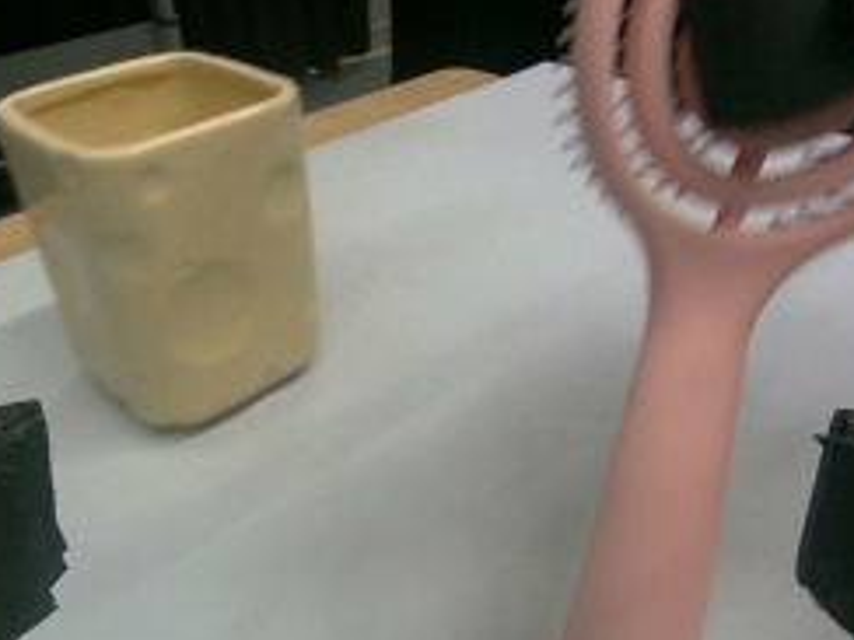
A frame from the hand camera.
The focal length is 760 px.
Query: If this photo were flipped horizontally, which side would the pink hairbrush be on, left or right? Answer in JSON.
Result: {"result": "left"}
Query: If a tool sweeps the pink hairbrush rightward in the camera image, does the pink hairbrush get closer to the cup? Answer in JSON.
Result: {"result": "no"}
Query: Is a right pan the correct fix for the cup being off-centre? Answer in JSON.
Result: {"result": "no"}
Query: If this scene were split into depth-ordered layers for compositing, would the layer for the pink hairbrush sit below the layer for the cup? Answer in JSON.
Result: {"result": "no"}
